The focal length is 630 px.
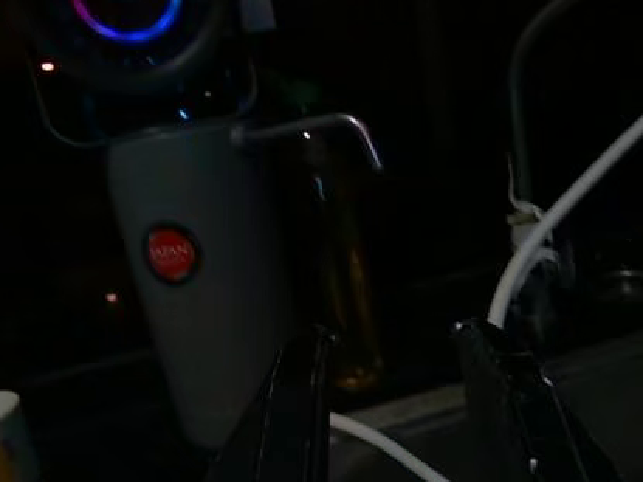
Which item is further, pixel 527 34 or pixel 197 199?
pixel 527 34

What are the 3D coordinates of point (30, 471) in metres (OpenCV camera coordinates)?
(-0.200, 0.159, 0.434)

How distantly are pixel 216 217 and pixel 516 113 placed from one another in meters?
0.29

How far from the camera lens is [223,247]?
0.45 metres

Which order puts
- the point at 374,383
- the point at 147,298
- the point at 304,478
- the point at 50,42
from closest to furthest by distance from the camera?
the point at 304,478 < the point at 50,42 < the point at 147,298 < the point at 374,383

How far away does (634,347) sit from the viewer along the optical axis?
1.844 ft

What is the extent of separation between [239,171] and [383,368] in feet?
0.77

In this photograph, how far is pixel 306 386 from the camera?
0.282 feet

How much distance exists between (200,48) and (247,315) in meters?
0.19

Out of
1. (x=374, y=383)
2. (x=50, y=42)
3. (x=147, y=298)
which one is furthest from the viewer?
(x=374, y=383)

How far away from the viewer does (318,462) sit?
0.242ft

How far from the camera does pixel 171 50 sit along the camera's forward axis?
0.43 meters

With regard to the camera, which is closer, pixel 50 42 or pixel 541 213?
pixel 50 42

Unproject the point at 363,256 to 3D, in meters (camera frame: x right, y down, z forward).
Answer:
(0.036, 0.013, 0.542)

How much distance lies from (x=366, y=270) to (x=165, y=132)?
208mm

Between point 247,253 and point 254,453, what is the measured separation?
0.39 meters

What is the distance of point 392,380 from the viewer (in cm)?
55.9

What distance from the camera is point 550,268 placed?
552mm

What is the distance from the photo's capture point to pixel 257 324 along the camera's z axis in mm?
470

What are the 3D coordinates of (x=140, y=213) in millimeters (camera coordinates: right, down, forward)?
(-128, -20, 450)

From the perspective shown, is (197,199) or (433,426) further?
(433,426)

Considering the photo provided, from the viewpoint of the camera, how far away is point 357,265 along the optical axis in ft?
1.77

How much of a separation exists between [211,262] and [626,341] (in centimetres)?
39.1
